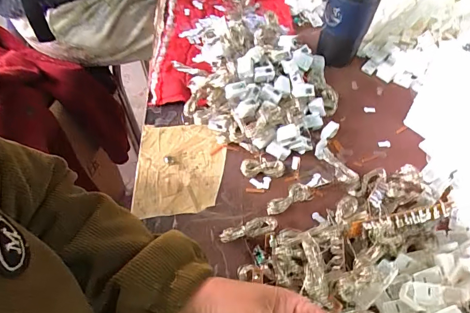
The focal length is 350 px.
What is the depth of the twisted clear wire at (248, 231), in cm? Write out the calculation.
Edges: (219, 237), (277, 221)
Real size ≈ 6.6 cm
Size in pixels = √((277 - 219)² + (237 - 221)²) = 60 px
Distance = focal length · real size / size in pixels = 350 · 6.6 / 60 = 38.5 cm
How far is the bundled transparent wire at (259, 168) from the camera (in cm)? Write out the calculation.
Edges: (240, 168), (285, 167)
Real size ≈ 5.6 cm
Size in pixels = √((285 - 240)² + (168 - 167)²) = 45 px
Distance = focal length · real size / size in pixels = 350 · 5.6 / 45 = 43.6 cm
